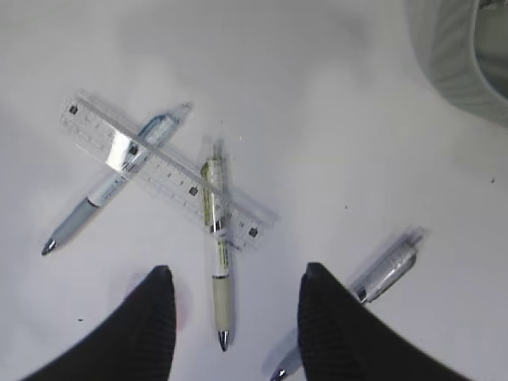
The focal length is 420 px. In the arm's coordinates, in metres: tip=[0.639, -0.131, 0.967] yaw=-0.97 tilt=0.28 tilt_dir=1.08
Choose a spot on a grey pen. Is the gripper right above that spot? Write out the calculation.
Grey pen: pixel (399, 259)
Going straight down, the gripper lands at: (261, 179)
Gap right in the picture ≈ 0.093 m
Gap up in the picture ≈ -0.049 m
Picture right, in the arm's axes = (cos(yaw), sin(yaw)) = (cos(-0.97), sin(-0.97)) = (0.565, -0.825)
Picture up, in the arm's axes = (-sin(yaw), cos(yaw)) = (0.825, 0.565)
Move = gap right × picture right + gap up × picture up = 0.093 × (0.565, -0.825) + (-0.049) × (0.825, 0.565) = (0.012, -0.104) m
New position = tip + move = (0.639, -0.131) + (0.012, -0.104) = (0.651, -0.235) m
Length of the move = √(0.012² + (-0.104)²) = 0.105 m
Lined up (within 0.02 m)? 0.105 ≥ 0.02, so no
